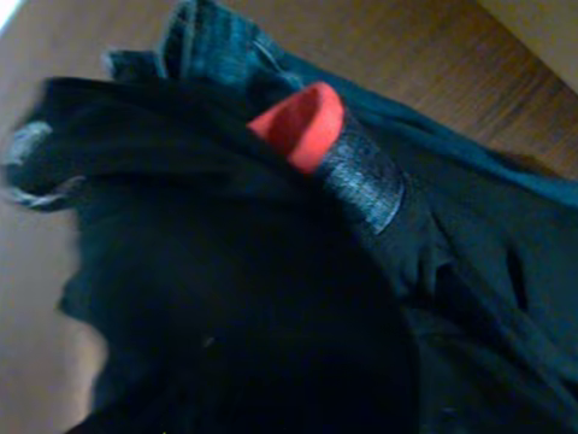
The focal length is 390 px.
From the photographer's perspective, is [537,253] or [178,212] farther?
[537,253]

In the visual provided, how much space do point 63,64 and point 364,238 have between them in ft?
1.27

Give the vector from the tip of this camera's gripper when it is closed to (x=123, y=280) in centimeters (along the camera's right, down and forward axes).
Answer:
(-5.7, -1.5, 2.8)

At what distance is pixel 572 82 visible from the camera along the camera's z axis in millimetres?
247

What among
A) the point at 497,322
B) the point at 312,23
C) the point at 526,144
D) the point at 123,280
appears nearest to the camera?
the point at 123,280

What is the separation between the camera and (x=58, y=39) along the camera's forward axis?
39.8cm

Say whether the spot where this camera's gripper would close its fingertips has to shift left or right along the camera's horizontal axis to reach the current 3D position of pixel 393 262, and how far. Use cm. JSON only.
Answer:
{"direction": "right", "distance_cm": 3.4}

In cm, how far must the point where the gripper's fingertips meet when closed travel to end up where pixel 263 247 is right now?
4.2

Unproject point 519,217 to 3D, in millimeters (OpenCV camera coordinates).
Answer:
(108, 0, 175)

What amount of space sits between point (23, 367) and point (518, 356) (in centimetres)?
45.7

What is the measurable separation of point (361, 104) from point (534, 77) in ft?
0.39

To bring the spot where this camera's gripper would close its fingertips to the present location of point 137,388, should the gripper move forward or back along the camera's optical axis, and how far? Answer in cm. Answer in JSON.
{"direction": "back", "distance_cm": 2.6}

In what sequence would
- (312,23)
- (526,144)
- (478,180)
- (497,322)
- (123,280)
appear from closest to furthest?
(123,280) < (497,322) < (478,180) < (526,144) < (312,23)

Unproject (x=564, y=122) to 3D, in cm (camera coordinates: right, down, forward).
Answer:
(18.6, -6.4, 24.8)

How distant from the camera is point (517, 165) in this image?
0.840 feet

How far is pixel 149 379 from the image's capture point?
0.235 feet

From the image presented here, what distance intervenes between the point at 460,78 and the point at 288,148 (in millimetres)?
188

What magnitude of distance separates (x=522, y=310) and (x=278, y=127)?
13.2 cm

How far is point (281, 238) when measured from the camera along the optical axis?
128 millimetres

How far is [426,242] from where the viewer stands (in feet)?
0.53

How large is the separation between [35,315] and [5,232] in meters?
0.09

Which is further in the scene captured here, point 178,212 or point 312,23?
point 312,23

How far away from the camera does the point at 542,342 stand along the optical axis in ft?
0.51

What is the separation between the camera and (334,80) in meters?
0.29

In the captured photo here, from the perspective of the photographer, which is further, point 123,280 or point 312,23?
point 312,23

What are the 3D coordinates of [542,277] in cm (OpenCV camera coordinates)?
(11.3, 2.7, 16.5)

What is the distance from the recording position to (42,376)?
0.41 m
